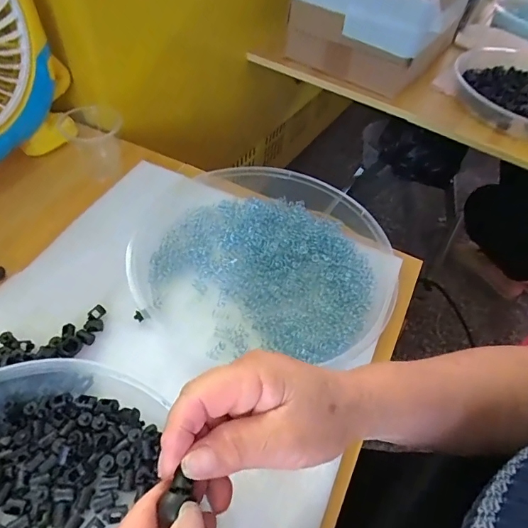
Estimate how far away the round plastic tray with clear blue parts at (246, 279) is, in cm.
40.6
